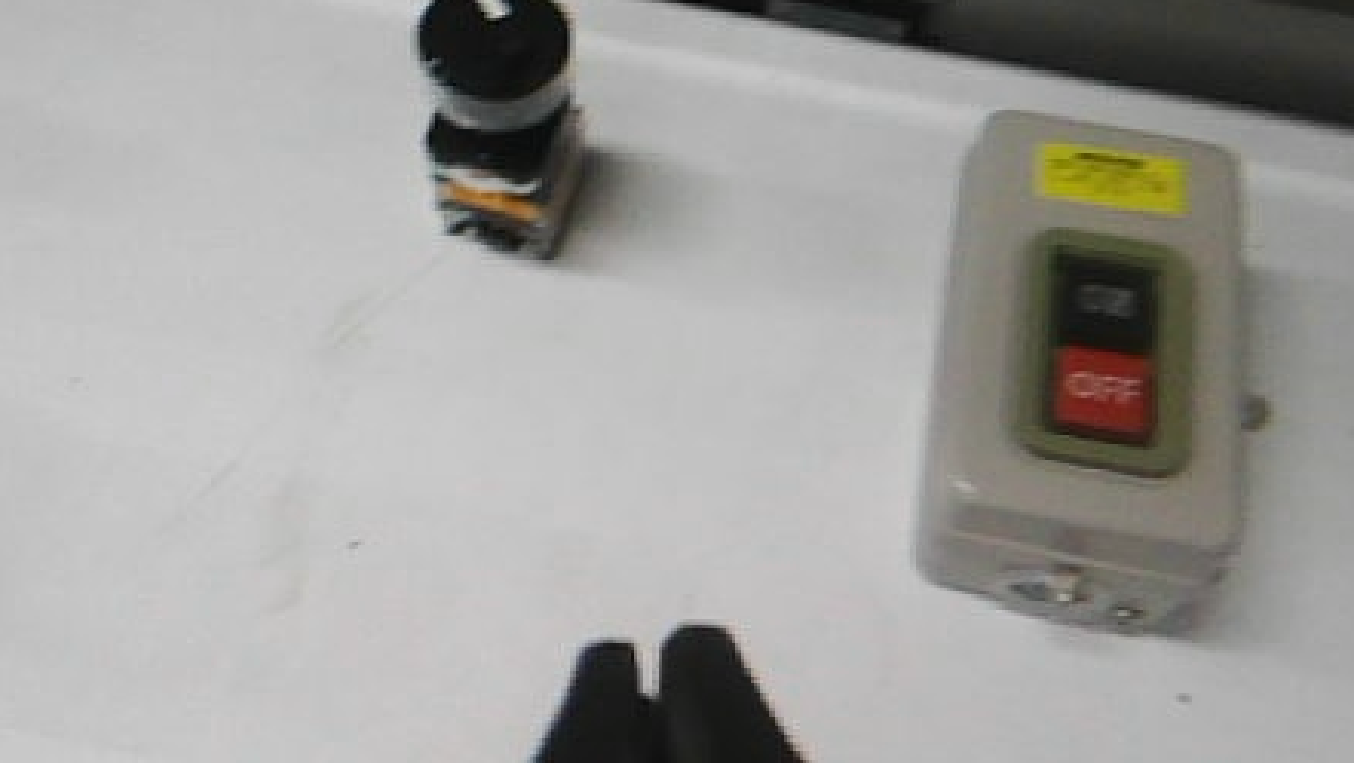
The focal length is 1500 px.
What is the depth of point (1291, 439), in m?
0.35
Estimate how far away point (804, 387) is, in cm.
35.8
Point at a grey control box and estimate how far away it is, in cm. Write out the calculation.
Position in the image: (1085, 442)
Edge pixels: (937, 353), (1241, 391)
Apparent span = sqrt((1241 - 937)**2 + (391 - 353)**2) = 306 px
True span ~ 6.0 cm
Distance from the camera = focal length * true span / apparent span = 1500 * 6.0 / 306 = 29.4 cm
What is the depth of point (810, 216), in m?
0.38
